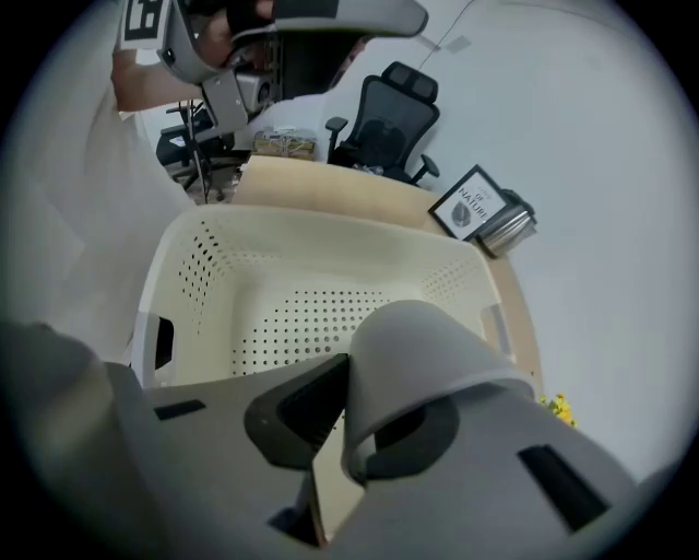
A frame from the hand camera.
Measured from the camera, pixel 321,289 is 11 inches away.
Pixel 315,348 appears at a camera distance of 9 inches.
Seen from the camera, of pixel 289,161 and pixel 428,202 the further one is pixel 428,202.
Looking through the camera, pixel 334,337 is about 10 inches away.
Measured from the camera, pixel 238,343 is 8 inches away.
